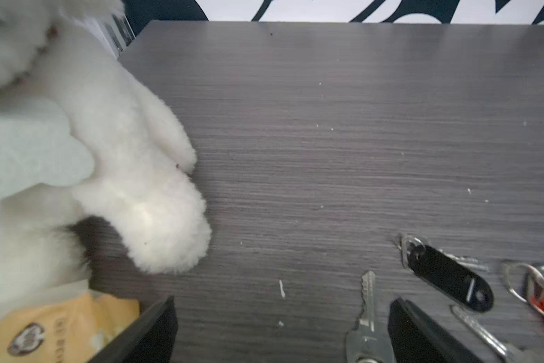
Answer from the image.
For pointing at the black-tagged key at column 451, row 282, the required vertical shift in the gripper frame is down.
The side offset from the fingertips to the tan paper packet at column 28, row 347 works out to 0.098 metres left.
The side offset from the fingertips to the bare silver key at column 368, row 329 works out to 0.051 metres right.
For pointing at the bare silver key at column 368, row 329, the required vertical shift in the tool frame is down.
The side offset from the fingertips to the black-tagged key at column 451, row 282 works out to 0.106 metres right.
